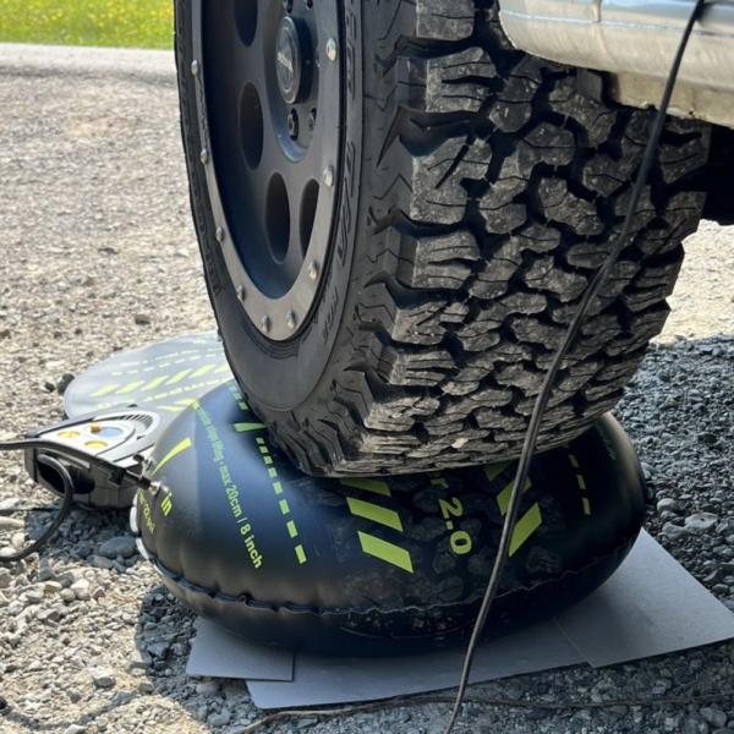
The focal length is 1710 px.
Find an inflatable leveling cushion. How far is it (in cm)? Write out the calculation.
Location: (373, 536)
Edge pixels: (135, 532), (634, 540)
Apparent size = √((634 − 135)² + (540 − 532)²) = 499 px
Real size ≈ 50.8 cm
Distance = focal length × real size / apparent size = 1710 × 50.8 / 499 = 174.1 cm
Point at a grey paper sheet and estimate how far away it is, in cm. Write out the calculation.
Location: (411, 670)
Edge pixels: (250, 693), (575, 648)
Apparent size = √((575 − 250)² + (693 − 648)²) = 328 px
Real size ≈ 33.5 cm
Distance = focal length × real size / apparent size = 1710 × 33.5 / 328 = 174.6 cm
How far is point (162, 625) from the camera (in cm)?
185.5
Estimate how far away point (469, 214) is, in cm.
148.1
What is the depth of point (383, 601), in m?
1.700
